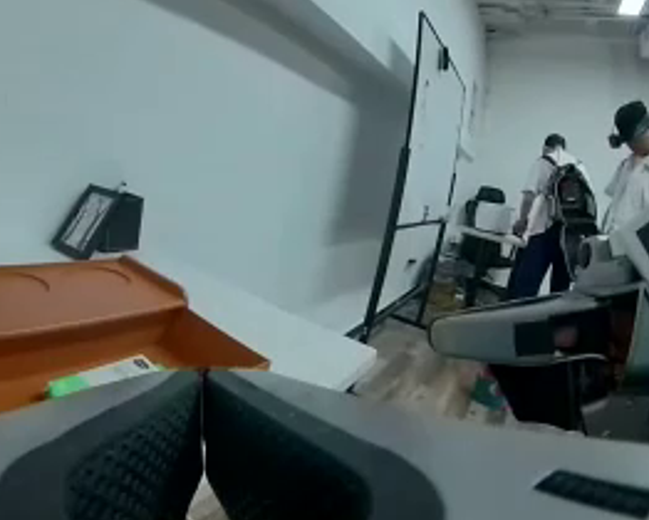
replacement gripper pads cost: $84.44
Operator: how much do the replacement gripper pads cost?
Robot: the replacement gripper pads cost $84.44.
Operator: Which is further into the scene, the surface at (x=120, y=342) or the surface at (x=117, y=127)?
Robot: That's the surface at (x=117, y=127).
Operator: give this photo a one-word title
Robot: workspace
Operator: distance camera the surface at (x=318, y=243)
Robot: Roughly 1.75 m from the viewpoint.
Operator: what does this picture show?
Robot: a gripper's dark fingers are in front of a white table with an orange tray on it, while two people stand in the background near a whiteboard.
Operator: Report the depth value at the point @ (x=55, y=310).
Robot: Somewhere near 0.30 m.
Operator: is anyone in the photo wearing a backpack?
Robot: yes, one person is
